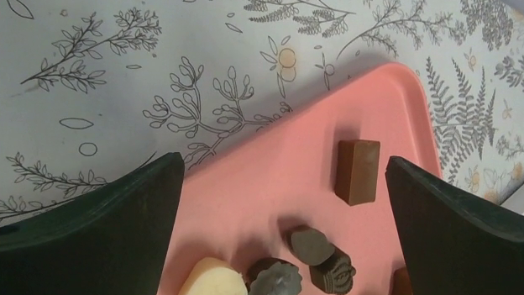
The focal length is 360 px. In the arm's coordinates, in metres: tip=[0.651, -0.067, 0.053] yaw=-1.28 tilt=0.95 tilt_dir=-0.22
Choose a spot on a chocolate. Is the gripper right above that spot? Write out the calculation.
Chocolate: at (357, 155)
Spot straight below the gripper: (244, 149)
Error right in the picture: about 0.066 m
Error up in the picture: about -0.008 m
Picture right, in the arm's axes = (cos(yaw), sin(yaw)) = (cos(-1.28), sin(-1.28)) = (0.287, -0.958)
Picture up, in the arm's axes = (-sin(yaw), cos(yaw)) = (0.958, 0.287)
Move = error right * picture right + error up * picture up = 0.066 * (0.287, -0.958) + (-0.008) * (0.958, 0.287) = (0.011, -0.066) m
Target = tip + move = (0.651, -0.067) + (0.011, -0.066) = (0.662, -0.133) m
Distance to move = sqrt(0.011^2 + (-0.066)^2) = 0.067 m
Lined up (within 0.02 m)? 0.067 >= 0.02, so no
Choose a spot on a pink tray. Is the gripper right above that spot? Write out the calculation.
Pink tray: at (259, 192)
Spot straight below the gripper: (244, 149)
Error right in the picture: about 0.008 m
Error up in the picture: about -0.024 m
Picture right, in the arm's axes = (cos(yaw), sin(yaw)) = (cos(-1.28), sin(-1.28)) = (0.287, -0.958)
Picture up, in the arm's axes = (-sin(yaw), cos(yaw)) = (0.958, 0.287)
Move = error right * picture right + error up * picture up = 0.008 * (0.287, -0.958) + (-0.024) * (0.958, 0.287) = (-0.021, -0.015) m
Target = tip + move = (0.651, -0.067) + (-0.021, -0.015) = (0.630, -0.082) m
Distance to move = sqrt((-0.021)^2 + (-0.015)^2) = 0.026 m
Lined up (within 0.02 m)? 0.026 >= 0.02, so no
